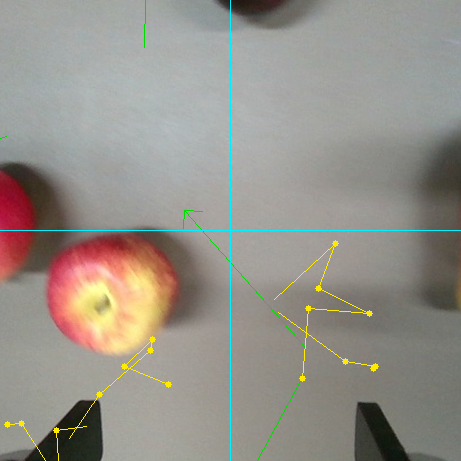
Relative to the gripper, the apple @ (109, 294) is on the left.
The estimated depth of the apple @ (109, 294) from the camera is 246 mm.
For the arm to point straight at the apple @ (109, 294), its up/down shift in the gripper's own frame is 36 mm up.
